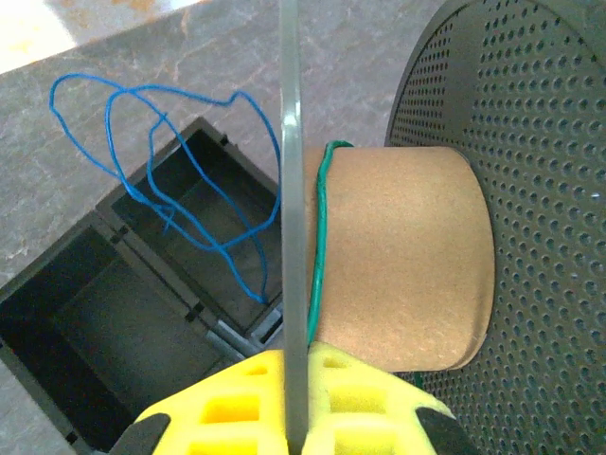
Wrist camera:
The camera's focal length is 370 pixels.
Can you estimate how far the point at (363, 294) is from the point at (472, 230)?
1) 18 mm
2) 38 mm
2
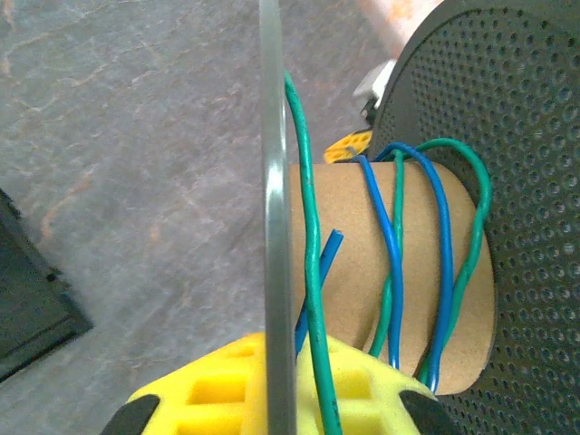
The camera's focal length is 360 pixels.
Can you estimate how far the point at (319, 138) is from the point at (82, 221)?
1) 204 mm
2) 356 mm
2
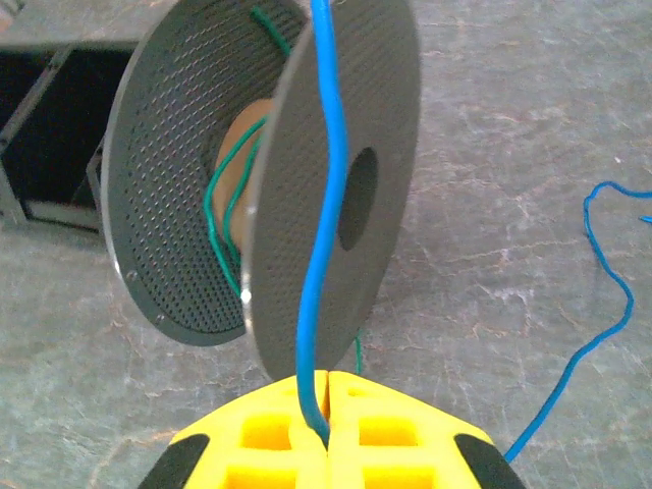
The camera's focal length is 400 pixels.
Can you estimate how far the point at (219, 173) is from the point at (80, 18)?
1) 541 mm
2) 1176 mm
1
